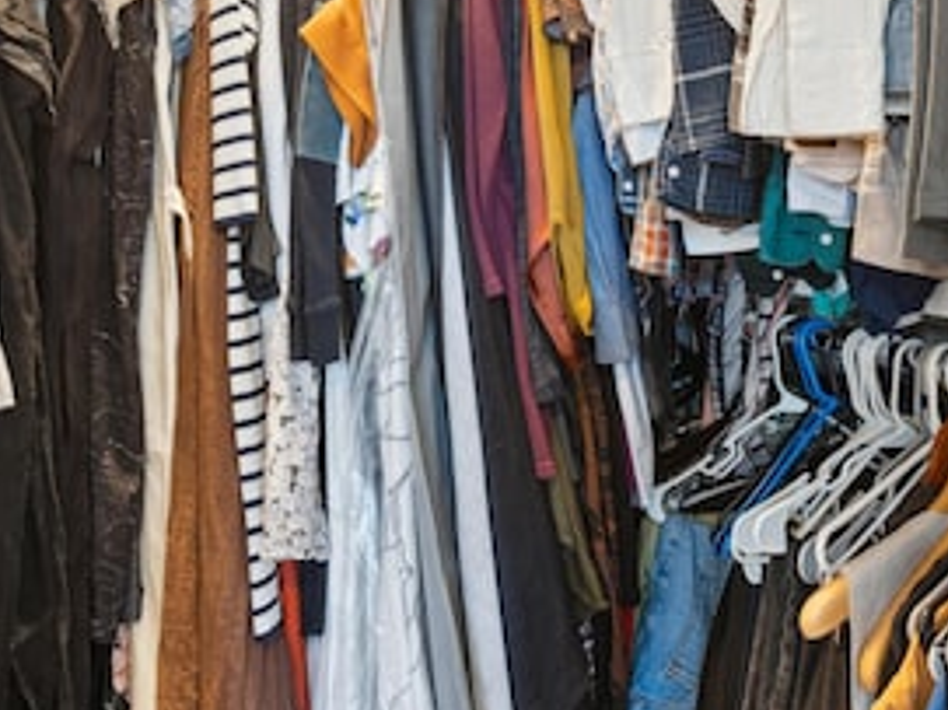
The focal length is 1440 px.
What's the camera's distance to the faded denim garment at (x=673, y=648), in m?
That's 1.651 meters.
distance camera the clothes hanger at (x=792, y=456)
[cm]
Depth: 160.0 centimeters.
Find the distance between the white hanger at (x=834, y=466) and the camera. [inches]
Maybe 60.0 inches.
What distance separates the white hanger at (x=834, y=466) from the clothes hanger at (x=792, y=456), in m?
Roughly 0.084 meters.
